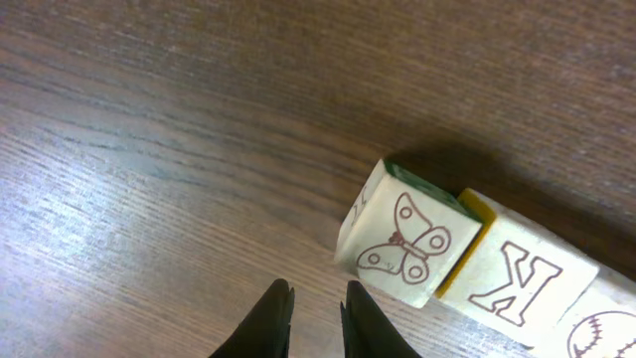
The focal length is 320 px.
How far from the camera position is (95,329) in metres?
0.15

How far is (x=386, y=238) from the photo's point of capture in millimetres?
87

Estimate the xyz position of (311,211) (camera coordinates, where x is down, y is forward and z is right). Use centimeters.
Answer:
(1.3, 12.2, -0.1)

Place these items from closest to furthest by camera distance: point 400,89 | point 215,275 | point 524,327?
1. point 524,327
2. point 400,89
3. point 215,275

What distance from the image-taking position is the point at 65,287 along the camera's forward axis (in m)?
0.15

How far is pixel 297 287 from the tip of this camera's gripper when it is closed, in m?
0.04

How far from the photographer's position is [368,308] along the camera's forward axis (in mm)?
74

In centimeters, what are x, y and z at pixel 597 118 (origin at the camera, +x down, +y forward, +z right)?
(-1.9, 10.2, 9.0)

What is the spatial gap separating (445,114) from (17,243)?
190 mm

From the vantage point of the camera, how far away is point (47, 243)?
0.14 metres

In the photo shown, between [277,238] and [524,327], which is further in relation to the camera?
[277,238]

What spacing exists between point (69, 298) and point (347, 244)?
0.14m

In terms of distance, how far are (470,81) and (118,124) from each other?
130 millimetres

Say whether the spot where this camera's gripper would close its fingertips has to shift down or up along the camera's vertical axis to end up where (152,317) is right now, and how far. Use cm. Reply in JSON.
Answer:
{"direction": "down", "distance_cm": 2.8}

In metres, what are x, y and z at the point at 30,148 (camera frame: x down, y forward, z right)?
(-0.012, 0.134, -0.120)

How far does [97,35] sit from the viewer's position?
120 millimetres

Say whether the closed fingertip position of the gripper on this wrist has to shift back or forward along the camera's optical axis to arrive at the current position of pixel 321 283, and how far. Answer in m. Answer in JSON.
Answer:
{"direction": "forward", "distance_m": 0.033}

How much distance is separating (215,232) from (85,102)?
0.236 ft

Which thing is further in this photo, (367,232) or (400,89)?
(400,89)

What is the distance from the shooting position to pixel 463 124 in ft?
0.35

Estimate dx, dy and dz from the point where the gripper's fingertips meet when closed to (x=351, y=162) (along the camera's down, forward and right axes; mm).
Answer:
(-40, 21, 13)

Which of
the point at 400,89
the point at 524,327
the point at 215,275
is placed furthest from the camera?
the point at 215,275

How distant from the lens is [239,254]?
5.12 inches

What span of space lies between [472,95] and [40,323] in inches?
8.38

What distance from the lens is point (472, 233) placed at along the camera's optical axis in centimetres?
8.4
